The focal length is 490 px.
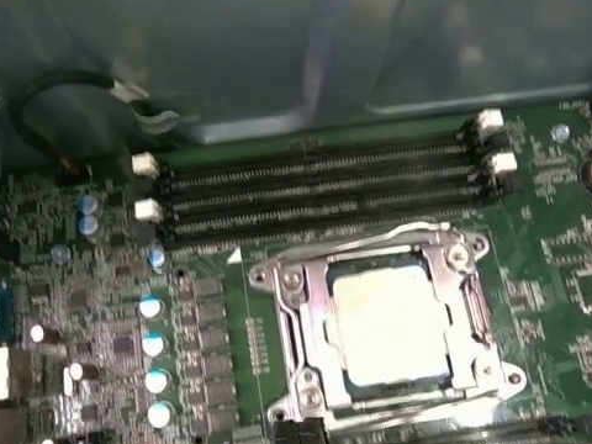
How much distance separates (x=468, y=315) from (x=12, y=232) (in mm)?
192

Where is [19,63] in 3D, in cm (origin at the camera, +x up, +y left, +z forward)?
(5.1, 8.8, 15.3)

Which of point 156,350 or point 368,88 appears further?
point 368,88

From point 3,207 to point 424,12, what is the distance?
18.2 centimetres

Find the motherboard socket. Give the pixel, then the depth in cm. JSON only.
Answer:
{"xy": [295, 317], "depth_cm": 19.3}

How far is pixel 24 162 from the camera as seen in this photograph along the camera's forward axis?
203mm

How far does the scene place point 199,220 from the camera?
206mm

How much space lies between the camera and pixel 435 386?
0.187 meters

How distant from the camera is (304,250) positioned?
0.671ft

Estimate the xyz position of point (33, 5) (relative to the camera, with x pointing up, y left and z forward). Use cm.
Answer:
(6.1, 7.3, 13.5)

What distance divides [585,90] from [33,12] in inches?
9.03

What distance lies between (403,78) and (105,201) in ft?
0.443

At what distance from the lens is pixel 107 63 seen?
0.164m

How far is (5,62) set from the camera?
15.1 centimetres

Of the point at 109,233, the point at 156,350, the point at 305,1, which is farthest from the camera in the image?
the point at 109,233

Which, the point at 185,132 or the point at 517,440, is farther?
the point at 185,132

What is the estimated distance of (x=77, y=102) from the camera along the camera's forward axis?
175 mm

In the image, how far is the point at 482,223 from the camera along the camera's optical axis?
21.6 centimetres
